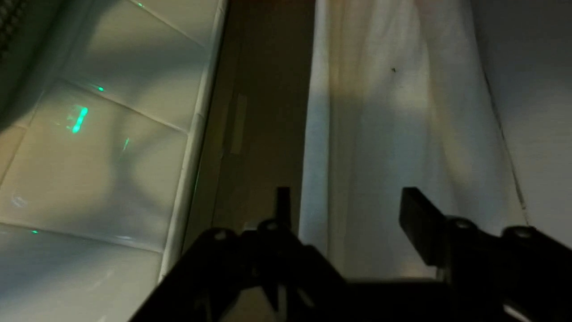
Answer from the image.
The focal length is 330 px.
Q1. Is the distance from the camera to the curtain located at x=379, y=134 smaller than the distance from the camera to the spot at x=81, y=136?
A1. No

Q2. How far is the spot at x=76, y=38 away from the curtain located at x=379, y=134? In millimetres, please.
A2. Somewhere around 295 mm.

Q3. Which one is more distant from the lens: the spot at x=76, y=38 or the spot at x=451, y=114?
A3. Farther: the spot at x=451, y=114

Q4. How far from the camera would you say the spot at x=528, y=70 is? In millimetres, please.
A4. Roughly 896 mm.

Q5. Please report the distance between the lens and the spot at x=111, y=174. In millimetres, please.
A5. Depth: 247 mm.

Q6. Does the spot at x=187, y=80 fall at a range of less than 700 mm from the camera?
A6. Yes

